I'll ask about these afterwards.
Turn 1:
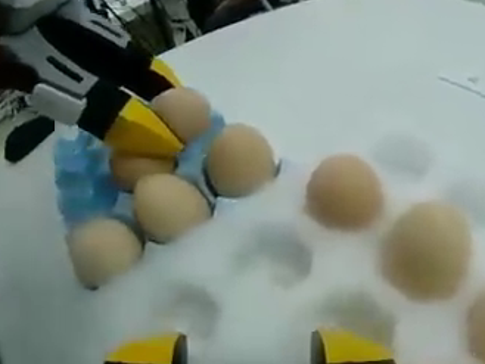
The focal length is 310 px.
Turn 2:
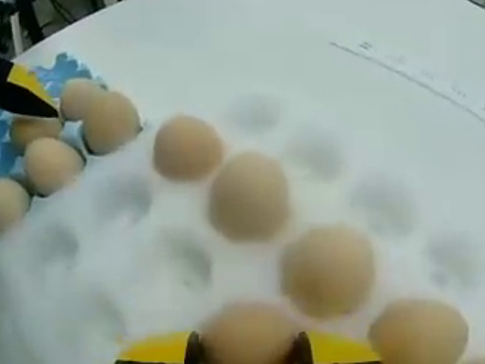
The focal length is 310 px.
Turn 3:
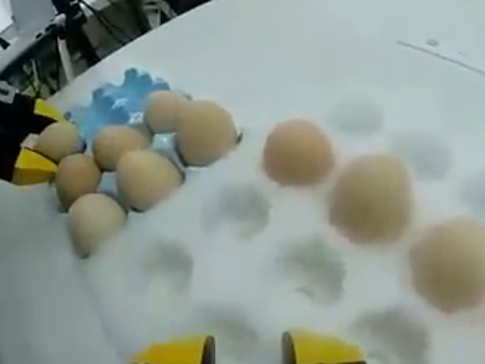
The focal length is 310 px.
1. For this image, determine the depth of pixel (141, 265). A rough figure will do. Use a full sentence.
The range from the camera to pixel (141, 265) is 0.16 meters.
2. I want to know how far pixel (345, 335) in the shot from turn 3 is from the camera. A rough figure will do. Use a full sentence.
From where the picture was taken, pixel (345, 335) in the shot from turn 3 is about 0.11 meters away.
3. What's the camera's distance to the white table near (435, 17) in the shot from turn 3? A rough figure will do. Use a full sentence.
The camera is separated from the white table near (435, 17) in the shot from turn 3 by 0.35 meters.
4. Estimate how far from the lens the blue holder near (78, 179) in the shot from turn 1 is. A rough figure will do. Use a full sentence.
The estimated depth of the blue holder near (78, 179) in the shot from turn 1 from the camera is 0.24 meters.
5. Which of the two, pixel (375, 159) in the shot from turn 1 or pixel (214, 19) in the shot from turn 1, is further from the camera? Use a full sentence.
Checking pixel (375, 159) in the shot from turn 1 against pixel (214, 19) in the shot from turn 1, the farther from the camera turns out to be pixel (214, 19) in the shot from turn 1.
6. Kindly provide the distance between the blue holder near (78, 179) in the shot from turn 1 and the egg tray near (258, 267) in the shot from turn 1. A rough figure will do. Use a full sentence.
A string stretched from the blue holder near (78, 179) in the shot from turn 1 to the egg tray near (258, 267) in the shot from turn 1 would measure 0.18 meters.
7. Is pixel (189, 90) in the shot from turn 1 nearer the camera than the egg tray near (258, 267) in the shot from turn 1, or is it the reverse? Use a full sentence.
Comparing pixel (189, 90) in the shot from turn 1 and the egg tray near (258, 267) in the shot from turn 1, the smaller distance from the camera belongs to the egg tray near (258, 267) in the shot from turn 1.
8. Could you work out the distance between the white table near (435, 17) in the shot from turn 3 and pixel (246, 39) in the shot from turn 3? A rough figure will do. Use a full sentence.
The distance of the white table near (435, 17) in the shot from turn 3 from pixel (246, 39) in the shot from turn 3 is about 0.29 meters.
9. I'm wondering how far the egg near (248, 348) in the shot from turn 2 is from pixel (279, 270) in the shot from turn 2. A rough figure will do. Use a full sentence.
The estimated distance from the egg near (248, 348) in the shot from turn 2 to pixel (279, 270) in the shot from turn 2 is 0.04 meters.
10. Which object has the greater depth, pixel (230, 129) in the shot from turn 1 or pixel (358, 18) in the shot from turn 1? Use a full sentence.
Depth comparison of pixel (230, 129) in the shot from turn 1 and pixel (358, 18) in the shot from turn 1: the farther is pixel (358, 18) in the shot from turn 1.
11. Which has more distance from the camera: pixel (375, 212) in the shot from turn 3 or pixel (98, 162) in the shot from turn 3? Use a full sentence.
For pixel (98, 162) in the shot from turn 3 versus pixel (375, 212) in the shot from turn 3, the deeper object is pixel (98, 162) in the shot from turn 3.
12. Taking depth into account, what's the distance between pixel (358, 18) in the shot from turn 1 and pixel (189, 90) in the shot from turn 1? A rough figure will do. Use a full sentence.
The 3D distance between pixel (358, 18) in the shot from turn 1 and pixel (189, 90) in the shot from turn 1 comes to 0.47 meters.
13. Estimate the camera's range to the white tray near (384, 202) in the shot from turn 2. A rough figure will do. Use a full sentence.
The photo places the white tray near (384, 202) in the shot from turn 2 at a depth of 0.16 meters.
